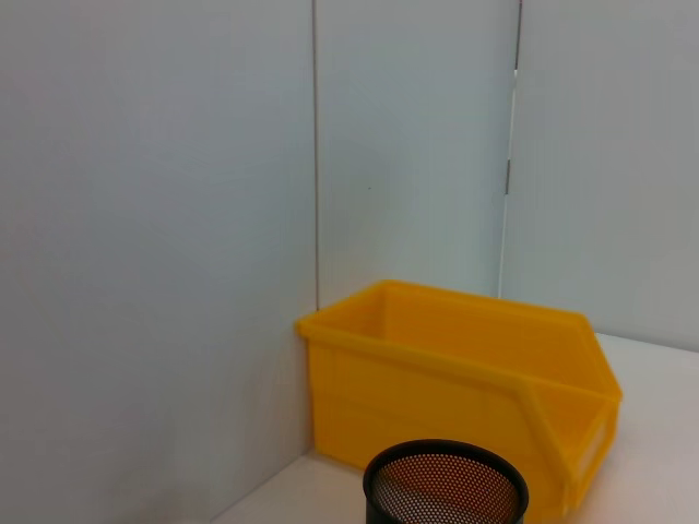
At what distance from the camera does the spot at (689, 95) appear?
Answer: 715mm
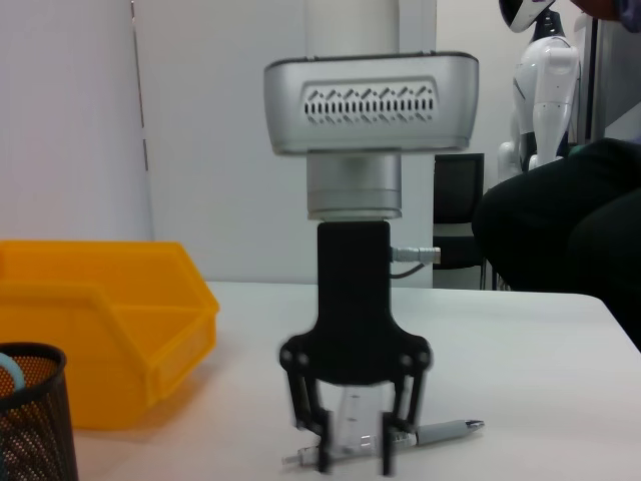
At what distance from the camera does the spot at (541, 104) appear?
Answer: 1770mm
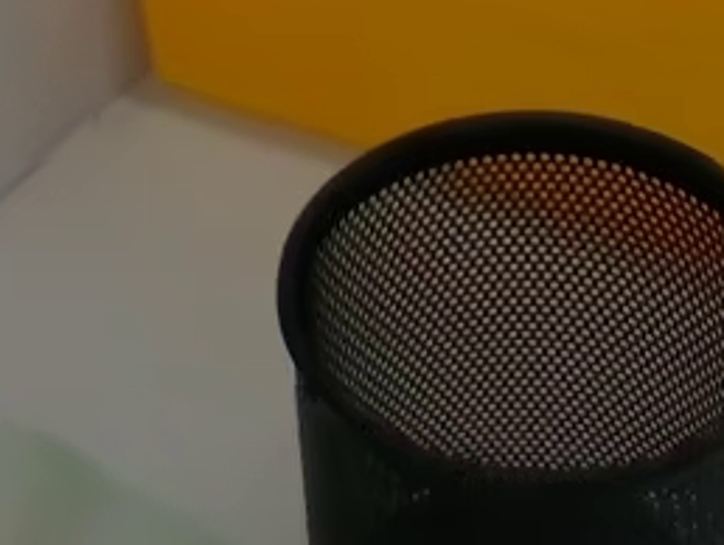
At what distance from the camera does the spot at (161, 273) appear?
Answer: 422mm
